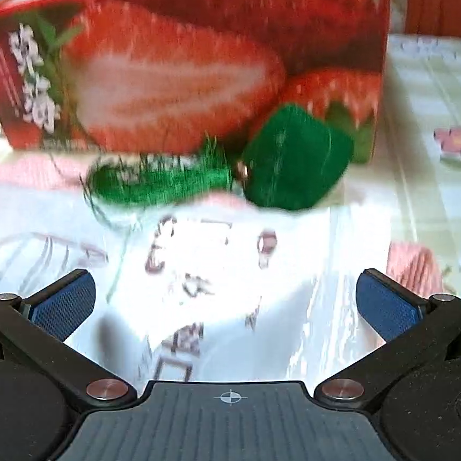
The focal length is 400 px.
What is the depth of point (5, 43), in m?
0.26
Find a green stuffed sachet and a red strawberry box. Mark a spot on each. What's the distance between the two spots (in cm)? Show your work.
Green stuffed sachet: at (297, 157), depth ≈ 20.4 cm
Red strawberry box: at (153, 50), depth ≈ 24.1 cm
Offset in the image plane ≈ 10.8 cm
Depth offset = 24.1 − 20.4 = 3.7 cm
Total distance = √(offset in the image plane² + depth offset²) = √(10.8² + 3.7²) = 11.4 cm
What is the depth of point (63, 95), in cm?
27.8
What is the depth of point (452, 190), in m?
0.24
